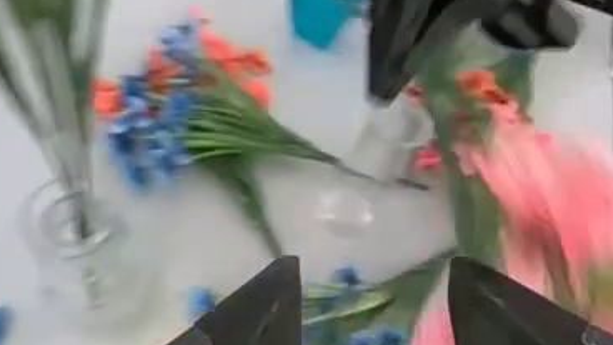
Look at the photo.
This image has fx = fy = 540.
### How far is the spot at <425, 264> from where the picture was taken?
Maybe 49.0 centimetres.

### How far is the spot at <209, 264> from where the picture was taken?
Maybe 44.8 centimetres.

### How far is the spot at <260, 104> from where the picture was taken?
Maybe 50.3 centimetres.

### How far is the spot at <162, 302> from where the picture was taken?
Maybe 42.5 centimetres.

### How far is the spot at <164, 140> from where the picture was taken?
Maybe 44.7 centimetres.

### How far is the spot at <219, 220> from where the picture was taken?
Maybe 46.9 centimetres.

